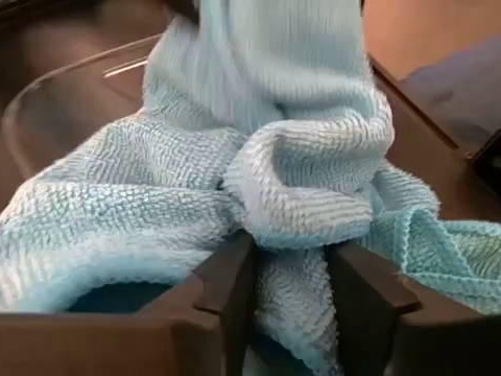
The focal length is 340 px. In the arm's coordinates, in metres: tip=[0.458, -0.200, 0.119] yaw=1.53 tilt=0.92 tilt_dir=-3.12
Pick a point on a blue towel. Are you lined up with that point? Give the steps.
Blue towel: at (248, 149)
Going straight down, the gripper lands at: (286, 250)
Gap right in the picture ≈ -0.009 m
Gap up in the picture ≈ 0.018 m
Picture right, in the arm's axes = (cos(yaw), sin(yaw)) = (cos(1.53), sin(1.53)) = (0.041, 0.999)
Picture up, in the arm's axes = (-sin(yaw), cos(yaw)) = (-0.999, 0.041)
Move = gap right × picture right + gap up × picture up = -0.009 × (0.041, 0.999) + 0.018 × (-0.999, 0.041) = (-0.018, -0.008) m
Target = tip + move = (0.458, -0.200) + (-0.018, -0.008) = (0.440, -0.208) m
Length of the move = √((-0.018)² + (-0.008)²) = 0.01970 m
Lined up (within 0.02 m)? 0.01970 < 0.02, so yes
